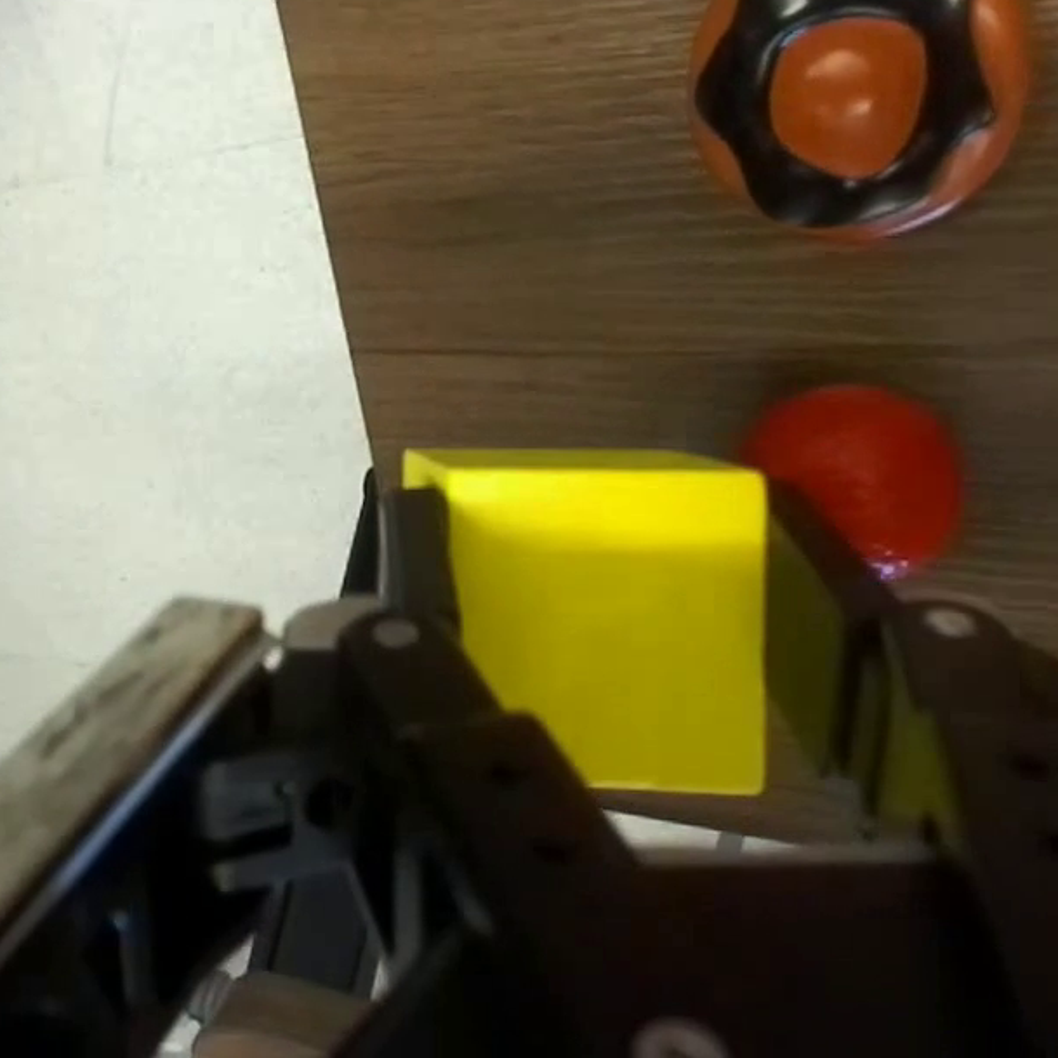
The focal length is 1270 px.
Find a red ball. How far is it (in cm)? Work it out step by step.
Location: (846, 443)
Endpoints: (792, 398), (955, 534)
Apparent span = √((955 - 792)² + (534 - 398)²) = 212 px
Physical span ≈ 4.2 cm
Depth = focal length · physical span / apparent span = 1270 · 4.2 / 212 = 25.2 cm
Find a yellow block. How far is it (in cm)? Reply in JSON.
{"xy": [608, 539], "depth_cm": 15.5}
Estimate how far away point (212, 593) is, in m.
1.40
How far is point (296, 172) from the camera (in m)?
1.12
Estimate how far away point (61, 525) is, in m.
1.45
